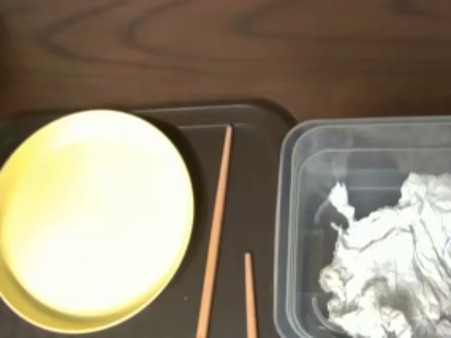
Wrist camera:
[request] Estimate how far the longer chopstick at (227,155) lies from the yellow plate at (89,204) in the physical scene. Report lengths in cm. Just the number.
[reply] 12.3
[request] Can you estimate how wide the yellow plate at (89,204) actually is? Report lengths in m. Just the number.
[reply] 0.187
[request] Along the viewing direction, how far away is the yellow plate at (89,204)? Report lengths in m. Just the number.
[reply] 0.435
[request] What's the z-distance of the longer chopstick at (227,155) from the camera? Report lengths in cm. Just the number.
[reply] 41.6
